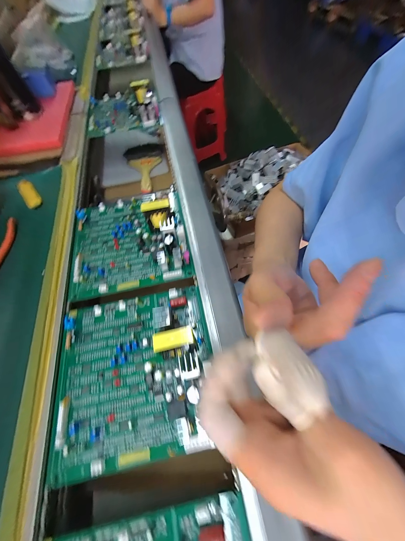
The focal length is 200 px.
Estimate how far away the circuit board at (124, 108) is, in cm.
51.5
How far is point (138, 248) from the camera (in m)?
0.291
